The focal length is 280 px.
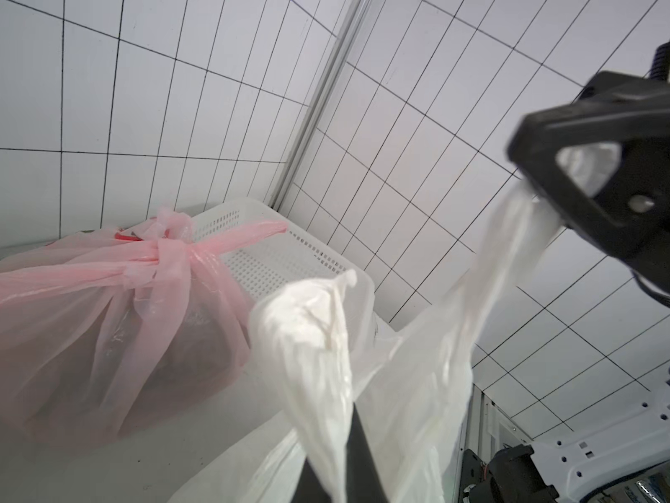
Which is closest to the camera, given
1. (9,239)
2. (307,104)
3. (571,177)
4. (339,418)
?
(339,418)

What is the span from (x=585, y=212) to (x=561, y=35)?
0.584 m

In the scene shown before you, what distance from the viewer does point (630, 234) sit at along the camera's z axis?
129 millimetres

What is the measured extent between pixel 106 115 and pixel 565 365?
961mm

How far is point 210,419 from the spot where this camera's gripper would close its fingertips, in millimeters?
353

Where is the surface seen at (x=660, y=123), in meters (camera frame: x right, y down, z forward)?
(0.121, -0.045, 0.107)

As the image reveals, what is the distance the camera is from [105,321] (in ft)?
0.871

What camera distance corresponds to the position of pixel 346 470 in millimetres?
65

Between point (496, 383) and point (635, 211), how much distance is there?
69.9 cm

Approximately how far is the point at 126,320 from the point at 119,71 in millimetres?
342

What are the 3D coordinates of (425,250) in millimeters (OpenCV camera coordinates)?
(224, -1, 703)

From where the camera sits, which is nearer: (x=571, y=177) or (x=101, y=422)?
(x=571, y=177)

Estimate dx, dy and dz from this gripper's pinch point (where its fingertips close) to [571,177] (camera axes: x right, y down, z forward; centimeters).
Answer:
(9.8, -7.9, 2.2)

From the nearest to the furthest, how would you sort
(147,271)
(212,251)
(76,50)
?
(147,271), (212,251), (76,50)

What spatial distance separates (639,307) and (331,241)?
0.662 metres

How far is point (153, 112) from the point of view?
0.464 metres

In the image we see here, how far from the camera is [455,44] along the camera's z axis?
0.578m

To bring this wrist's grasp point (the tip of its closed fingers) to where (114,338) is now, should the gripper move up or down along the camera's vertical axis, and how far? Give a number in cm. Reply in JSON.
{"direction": "down", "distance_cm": 3.0}

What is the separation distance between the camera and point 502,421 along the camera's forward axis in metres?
0.670

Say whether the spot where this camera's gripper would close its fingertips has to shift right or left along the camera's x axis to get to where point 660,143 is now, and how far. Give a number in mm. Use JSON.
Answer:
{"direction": "right", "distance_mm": 137}

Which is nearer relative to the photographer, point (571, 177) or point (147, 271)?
point (571, 177)

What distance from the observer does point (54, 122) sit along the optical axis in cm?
37.6

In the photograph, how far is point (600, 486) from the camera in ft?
1.174

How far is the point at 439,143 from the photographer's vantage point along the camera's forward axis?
63.3cm

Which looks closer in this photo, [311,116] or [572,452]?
[572,452]

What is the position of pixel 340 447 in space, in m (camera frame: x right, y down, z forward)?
(0.001, 0.046, 0.071)

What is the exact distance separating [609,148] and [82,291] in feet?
1.242
